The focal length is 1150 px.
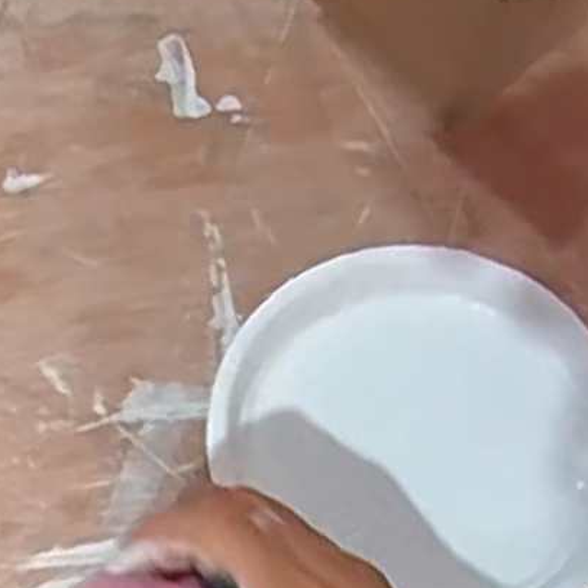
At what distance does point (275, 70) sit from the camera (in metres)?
0.624

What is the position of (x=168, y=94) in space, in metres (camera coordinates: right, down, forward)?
(-0.066, -0.104, 0.613)

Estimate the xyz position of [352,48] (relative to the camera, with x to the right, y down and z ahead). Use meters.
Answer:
(0.031, -0.129, 0.620)

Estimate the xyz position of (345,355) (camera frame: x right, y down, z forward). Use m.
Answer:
(0.022, 0.027, 0.502)

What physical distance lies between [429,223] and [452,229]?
0.039 feet

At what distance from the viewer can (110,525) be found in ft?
1.635

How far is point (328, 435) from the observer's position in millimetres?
486

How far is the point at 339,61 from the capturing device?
0.624 metres

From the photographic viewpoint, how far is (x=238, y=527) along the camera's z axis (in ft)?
0.989

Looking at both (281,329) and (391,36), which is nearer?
(281,329)

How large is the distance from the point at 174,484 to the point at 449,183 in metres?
0.212

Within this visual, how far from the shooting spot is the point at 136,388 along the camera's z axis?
53.0cm

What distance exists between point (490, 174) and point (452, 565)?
0.222m

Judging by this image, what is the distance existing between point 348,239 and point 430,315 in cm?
8.5

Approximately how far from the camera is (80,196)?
57.9cm

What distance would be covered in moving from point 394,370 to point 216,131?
178 millimetres

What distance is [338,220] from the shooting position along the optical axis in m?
0.584

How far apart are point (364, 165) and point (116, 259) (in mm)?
137

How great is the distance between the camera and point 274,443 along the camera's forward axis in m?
0.483

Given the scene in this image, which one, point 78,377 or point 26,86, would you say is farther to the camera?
point 26,86

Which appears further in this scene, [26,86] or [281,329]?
[26,86]
